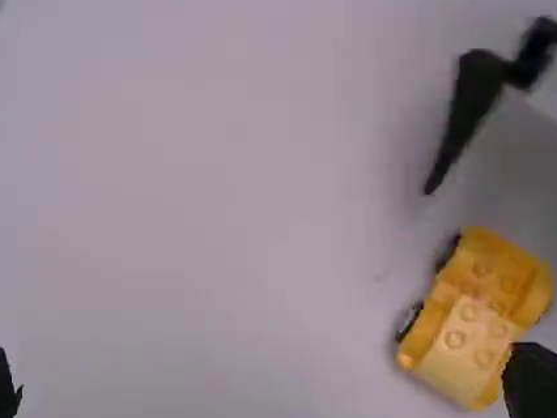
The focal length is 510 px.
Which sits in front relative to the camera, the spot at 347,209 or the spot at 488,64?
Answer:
spot at 488,64
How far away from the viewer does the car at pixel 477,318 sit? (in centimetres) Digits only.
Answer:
27.2
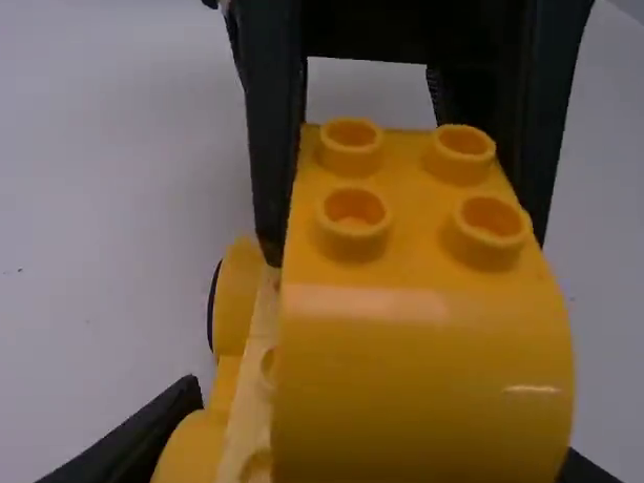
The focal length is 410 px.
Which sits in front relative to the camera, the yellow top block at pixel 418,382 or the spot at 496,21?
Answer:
yellow top block at pixel 418,382
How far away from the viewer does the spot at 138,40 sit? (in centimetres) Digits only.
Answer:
26.5
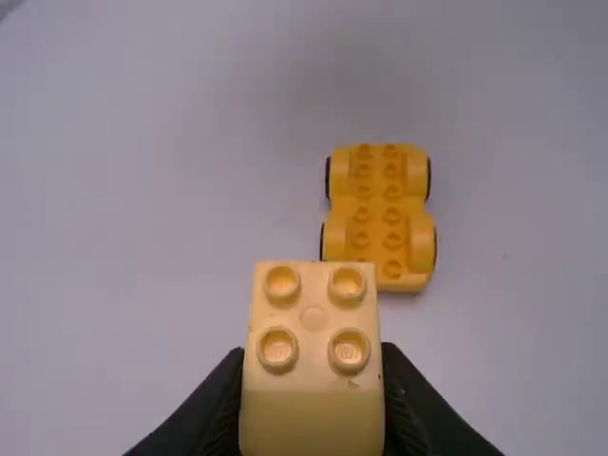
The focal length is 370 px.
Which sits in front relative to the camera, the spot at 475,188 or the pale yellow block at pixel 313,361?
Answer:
pale yellow block at pixel 313,361
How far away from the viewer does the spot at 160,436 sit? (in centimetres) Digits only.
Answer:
5.5
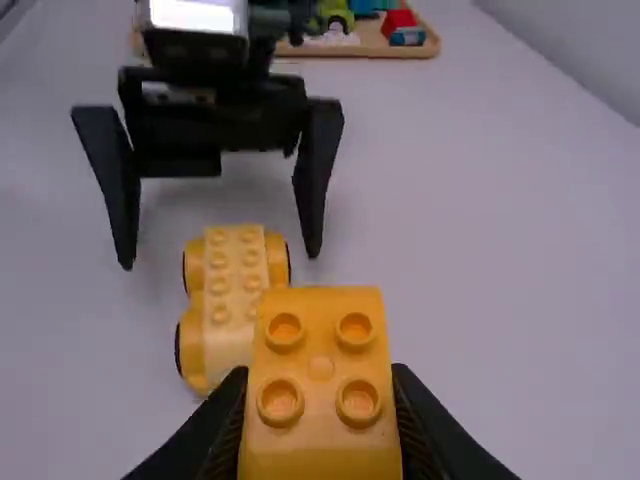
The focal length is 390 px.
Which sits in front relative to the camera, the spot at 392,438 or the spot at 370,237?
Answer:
spot at 392,438
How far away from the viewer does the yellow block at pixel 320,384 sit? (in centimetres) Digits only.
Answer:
8.5
